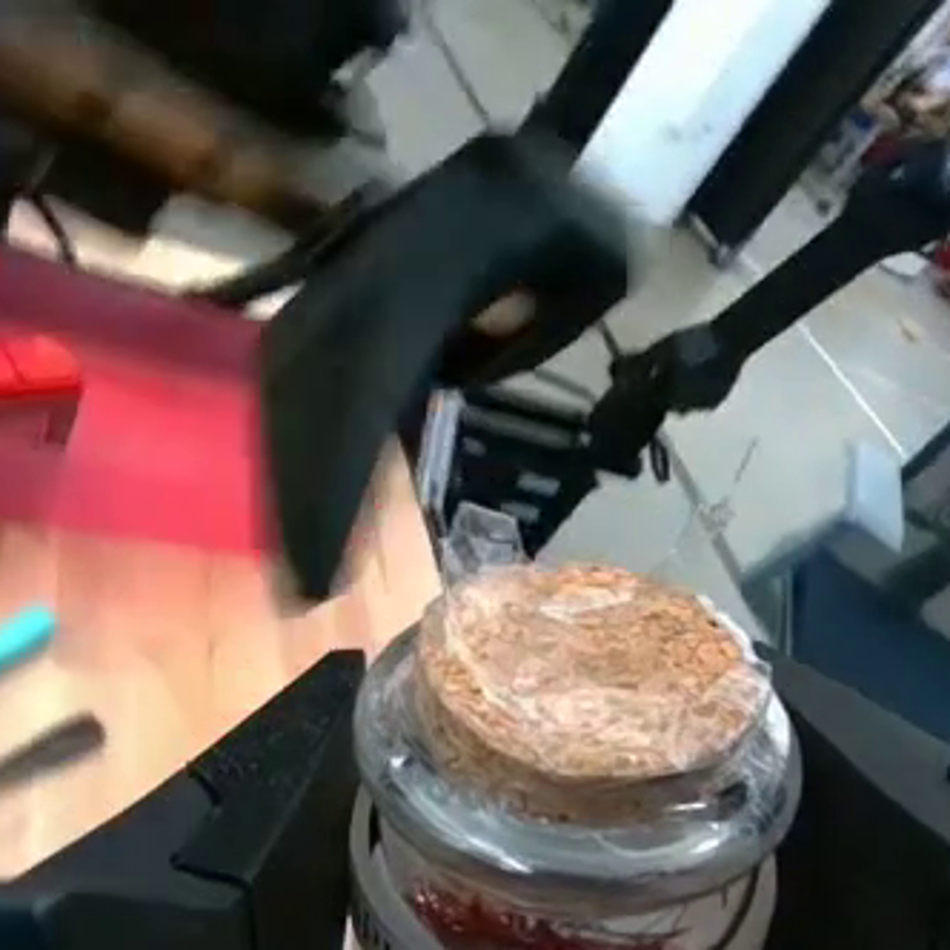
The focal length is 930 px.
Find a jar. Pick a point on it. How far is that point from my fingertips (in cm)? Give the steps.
Where the fingertips would meet: pixel (538, 686), depth: about 11.0 cm
Jar: pixel (573, 731), depth: about 7.4 cm
Ahead = object depth - fingertip depth = 7.4 - 11.0 = -3.6 cm
Right of the fingertips: about 0.0 cm
Down from the fingertips: about -0.3 cm
Distance = sqrt(ahead^2 + right^2 + down^2) = sqrt((-3.6)^2 + 0.0^2 + (-0.3)^2) = 3.6 cm
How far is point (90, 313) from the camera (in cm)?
65.8
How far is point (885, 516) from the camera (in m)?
1.42
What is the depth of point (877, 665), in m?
1.61
